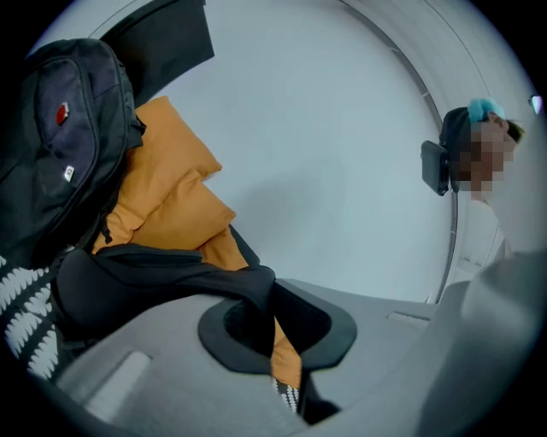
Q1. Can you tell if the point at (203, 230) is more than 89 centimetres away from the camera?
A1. no

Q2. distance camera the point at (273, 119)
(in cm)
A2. 49.6 centimetres

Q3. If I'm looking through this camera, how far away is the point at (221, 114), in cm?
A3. 45.6 centimetres

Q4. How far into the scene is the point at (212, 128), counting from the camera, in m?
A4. 0.462 metres

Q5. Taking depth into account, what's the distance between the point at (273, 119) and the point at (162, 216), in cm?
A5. 57.1 centimetres

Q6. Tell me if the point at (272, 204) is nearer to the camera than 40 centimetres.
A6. no

